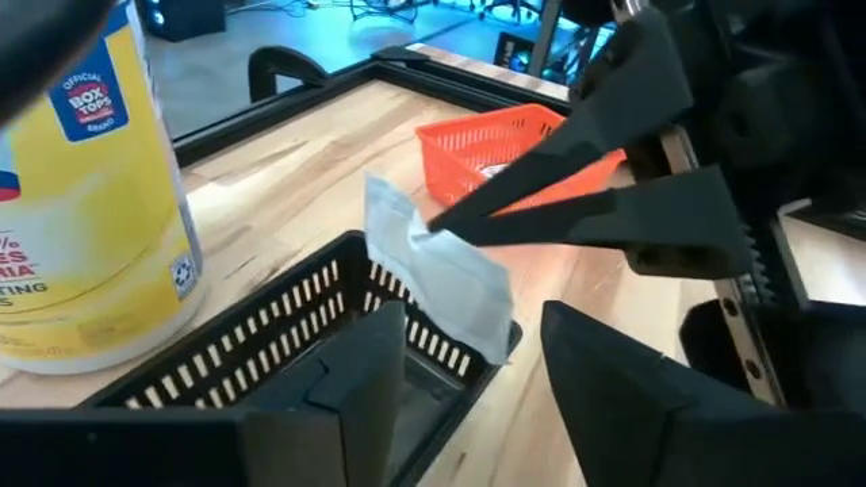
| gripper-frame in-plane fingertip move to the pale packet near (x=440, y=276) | left 0.009 m, up 0.001 m |
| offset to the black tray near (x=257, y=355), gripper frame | left 0.101 m, down 0.072 m, forward 0.093 m |
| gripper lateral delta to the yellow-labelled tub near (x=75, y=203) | left 0.154 m |
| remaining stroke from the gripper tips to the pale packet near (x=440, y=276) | 0.027 m |
